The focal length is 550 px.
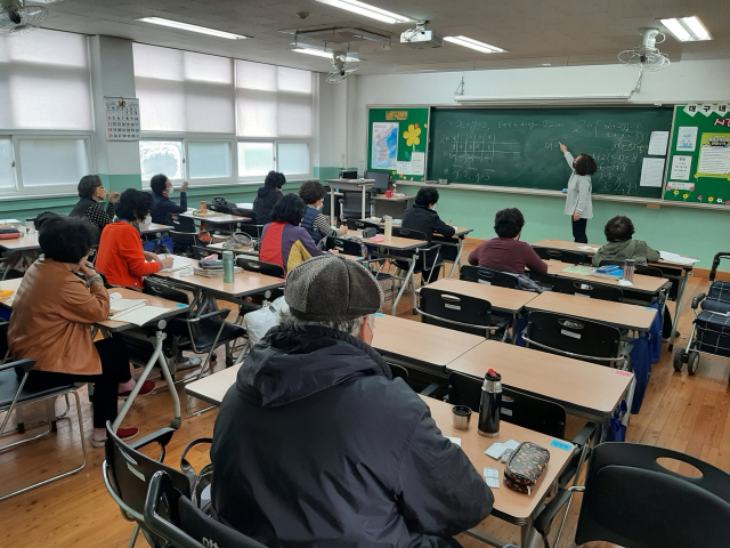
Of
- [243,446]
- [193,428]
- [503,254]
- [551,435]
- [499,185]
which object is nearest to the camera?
[243,446]

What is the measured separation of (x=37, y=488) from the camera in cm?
272

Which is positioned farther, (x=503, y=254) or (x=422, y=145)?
(x=422, y=145)

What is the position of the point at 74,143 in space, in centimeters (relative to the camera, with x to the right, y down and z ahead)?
(-392, -176, 741)

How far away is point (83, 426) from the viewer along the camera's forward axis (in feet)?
10.9

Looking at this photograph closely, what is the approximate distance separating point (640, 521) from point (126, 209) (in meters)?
3.45

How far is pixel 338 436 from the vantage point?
1171 millimetres

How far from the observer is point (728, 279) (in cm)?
761

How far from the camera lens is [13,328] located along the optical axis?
2781 millimetres

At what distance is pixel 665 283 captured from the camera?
426cm

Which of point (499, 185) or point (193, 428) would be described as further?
point (499, 185)

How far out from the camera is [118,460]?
5.40ft

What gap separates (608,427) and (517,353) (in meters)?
0.50

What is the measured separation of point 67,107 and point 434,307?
6141 mm

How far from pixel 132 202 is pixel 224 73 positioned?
5.98 metres

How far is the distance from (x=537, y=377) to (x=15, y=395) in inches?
93.8

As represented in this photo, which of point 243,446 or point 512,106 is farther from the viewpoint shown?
point 512,106

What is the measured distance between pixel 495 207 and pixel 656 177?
253cm

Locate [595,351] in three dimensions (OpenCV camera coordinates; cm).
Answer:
(129, 43, 308)

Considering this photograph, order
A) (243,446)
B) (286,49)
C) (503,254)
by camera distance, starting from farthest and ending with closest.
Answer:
(286,49) → (503,254) → (243,446)

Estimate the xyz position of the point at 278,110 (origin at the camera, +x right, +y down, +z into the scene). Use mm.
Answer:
(-1567, -2978, 10000)

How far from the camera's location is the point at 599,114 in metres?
8.11

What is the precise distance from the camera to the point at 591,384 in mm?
2227
